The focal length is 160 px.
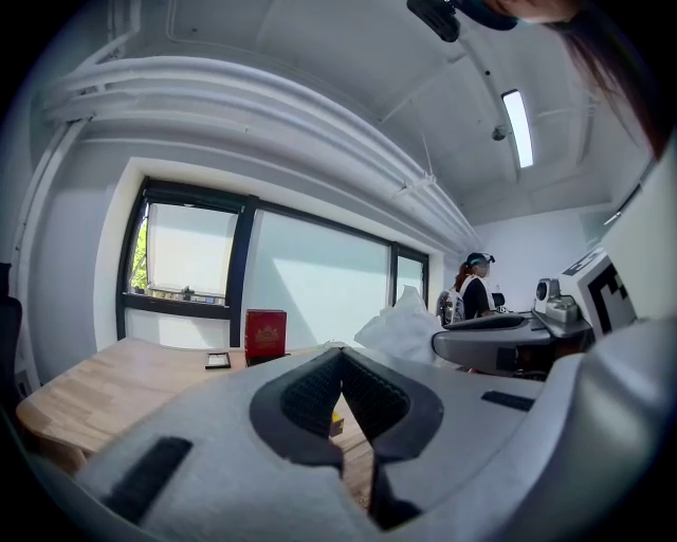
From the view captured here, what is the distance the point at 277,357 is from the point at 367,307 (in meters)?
1.323

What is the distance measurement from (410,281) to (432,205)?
114.7cm

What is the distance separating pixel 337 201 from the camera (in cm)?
124.6

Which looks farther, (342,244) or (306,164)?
(342,244)

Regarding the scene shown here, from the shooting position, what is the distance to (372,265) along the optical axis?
1871 millimetres

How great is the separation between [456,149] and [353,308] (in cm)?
277.7

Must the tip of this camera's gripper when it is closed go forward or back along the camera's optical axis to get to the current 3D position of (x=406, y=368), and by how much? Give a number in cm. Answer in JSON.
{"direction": "back", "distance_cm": 4.4}

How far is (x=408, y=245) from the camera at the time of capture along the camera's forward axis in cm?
206.1

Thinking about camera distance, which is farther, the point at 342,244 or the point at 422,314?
the point at 342,244

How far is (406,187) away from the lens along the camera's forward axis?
1222mm

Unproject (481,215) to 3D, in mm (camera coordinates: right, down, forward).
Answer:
(2955, -1130, 2581)

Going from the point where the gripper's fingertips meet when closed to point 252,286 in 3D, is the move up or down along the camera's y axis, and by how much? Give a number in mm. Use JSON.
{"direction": "down", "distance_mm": 80}

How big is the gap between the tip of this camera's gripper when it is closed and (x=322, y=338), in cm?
151.7

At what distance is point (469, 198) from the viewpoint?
2.796 meters

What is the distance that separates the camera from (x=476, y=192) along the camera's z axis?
255.5 cm

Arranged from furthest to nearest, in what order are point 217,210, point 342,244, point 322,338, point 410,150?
point 410,150 > point 342,244 > point 322,338 > point 217,210

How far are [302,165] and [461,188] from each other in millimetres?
3307

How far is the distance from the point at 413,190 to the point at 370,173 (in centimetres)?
42.1

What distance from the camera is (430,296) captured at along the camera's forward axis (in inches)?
93.06

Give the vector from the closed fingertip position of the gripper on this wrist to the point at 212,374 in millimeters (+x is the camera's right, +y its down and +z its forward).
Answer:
(-517, 364, 357)

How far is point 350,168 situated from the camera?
1.061 m

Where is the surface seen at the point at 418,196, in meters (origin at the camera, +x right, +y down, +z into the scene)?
(0.746, -0.697, 1.352)

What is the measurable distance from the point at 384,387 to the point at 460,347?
0.098 metres

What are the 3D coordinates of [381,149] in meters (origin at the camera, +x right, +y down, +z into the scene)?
(0.263, -0.760, 0.856)

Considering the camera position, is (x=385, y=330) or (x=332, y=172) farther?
(x=332, y=172)

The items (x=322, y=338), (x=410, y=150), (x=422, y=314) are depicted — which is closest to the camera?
(x=422, y=314)

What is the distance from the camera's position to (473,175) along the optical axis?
2148 millimetres
